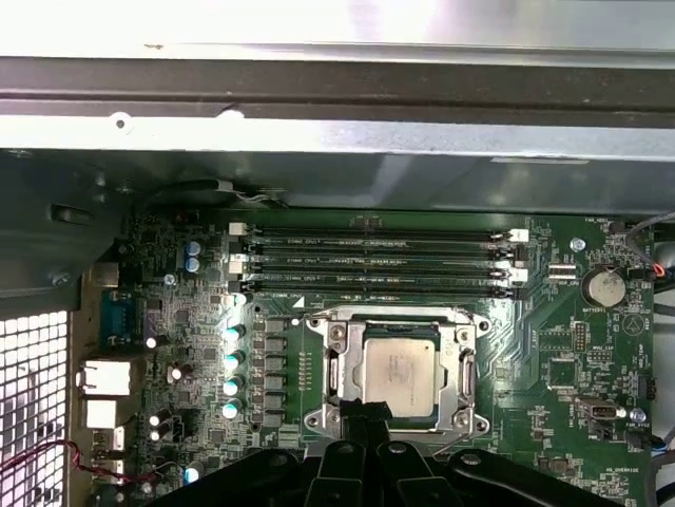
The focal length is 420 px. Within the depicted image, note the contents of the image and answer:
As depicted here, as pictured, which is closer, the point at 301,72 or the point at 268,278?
the point at 301,72

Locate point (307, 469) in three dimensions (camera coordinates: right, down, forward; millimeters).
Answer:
(-7, 52, 103)

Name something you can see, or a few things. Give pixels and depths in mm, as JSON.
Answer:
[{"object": "small capacitors", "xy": [230, 359], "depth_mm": 224}, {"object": "cpu cover", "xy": [461, 372], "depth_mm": 225}]

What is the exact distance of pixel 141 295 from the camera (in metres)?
0.23

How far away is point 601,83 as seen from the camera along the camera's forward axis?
0.274ft

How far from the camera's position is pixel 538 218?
0.23 metres

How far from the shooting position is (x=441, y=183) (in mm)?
167

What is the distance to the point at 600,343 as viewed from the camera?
0.23m

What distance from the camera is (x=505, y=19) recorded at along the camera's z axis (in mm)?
249

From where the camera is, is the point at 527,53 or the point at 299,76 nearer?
the point at 299,76

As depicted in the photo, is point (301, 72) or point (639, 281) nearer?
point (301, 72)

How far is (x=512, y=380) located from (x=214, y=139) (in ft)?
0.69

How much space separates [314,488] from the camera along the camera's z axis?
8.7 centimetres

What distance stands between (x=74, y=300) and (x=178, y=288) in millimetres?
51

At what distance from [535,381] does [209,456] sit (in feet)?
0.61

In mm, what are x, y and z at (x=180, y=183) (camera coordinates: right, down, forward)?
(-67, -32, 177)

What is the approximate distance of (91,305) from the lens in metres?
0.21
